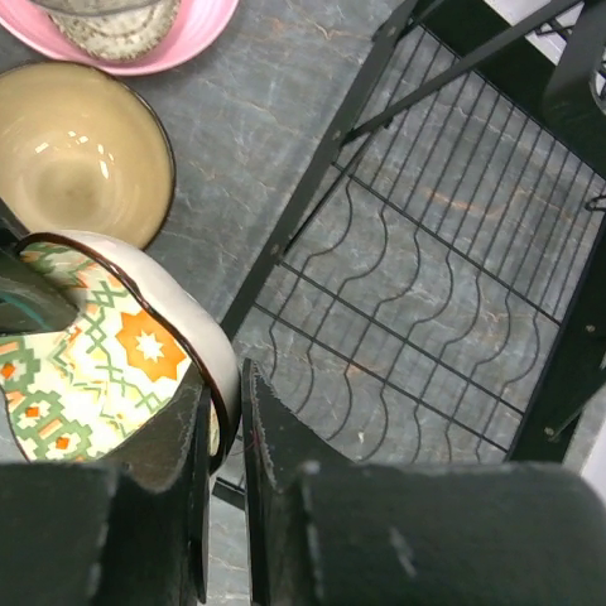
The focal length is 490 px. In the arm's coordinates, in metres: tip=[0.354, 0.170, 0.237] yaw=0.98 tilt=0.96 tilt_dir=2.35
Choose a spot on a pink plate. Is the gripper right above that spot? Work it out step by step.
Pink plate: pixel (200, 33)
Where the gripper would land: (228, 372)
Offset right in the image: about 0.033 m (measured in the arm's xy plane; from this camera angle, the point appears left of the landing spot)
Offset up in the image: about 0.233 m
Image right, in the arm's axes = (cos(yaw), sin(yaw)) = (cos(0.98), sin(0.98)) = (0.557, 0.830)
Image up, in the arm's axes = (-sin(yaw), cos(yaw)) = (-0.830, 0.557)
Move = offset right * image right + offset up * image up = 0.033 * (0.557, 0.830) + 0.233 * (-0.830, 0.557) = (-0.175, 0.157) m
Target = tip + move = (0.354, 0.170) + (-0.175, 0.157) = (0.179, 0.327) m
Distance to move = sqrt((-0.175)^2 + 0.157^2) = 0.235 m
Lined up (within 0.02 m)? 0.235 >= 0.02, so no
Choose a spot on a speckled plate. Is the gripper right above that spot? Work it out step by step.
Speckled plate: pixel (118, 25)
Where the gripper would land: (228, 372)
Offset right in the image: about -0.025 m
Offset up in the image: about 0.233 m
Image right, in the arm's axes = (cos(yaw), sin(yaw)) = (cos(0.98), sin(0.98)) = (0.557, 0.830)
Image up, in the arm's axes = (-sin(yaw), cos(yaw)) = (-0.830, 0.557)
Move = offset right * image right + offset up * image up = -0.025 * (0.557, 0.830) + 0.233 * (-0.830, 0.557) = (-0.207, 0.109) m
Target = tip + move = (0.354, 0.170) + (-0.207, 0.109) = (0.147, 0.279) m
Distance to move = sqrt((-0.207)^2 + 0.109^2) = 0.234 m
Lined up (within 0.02 m)? 0.234 >= 0.02, so no
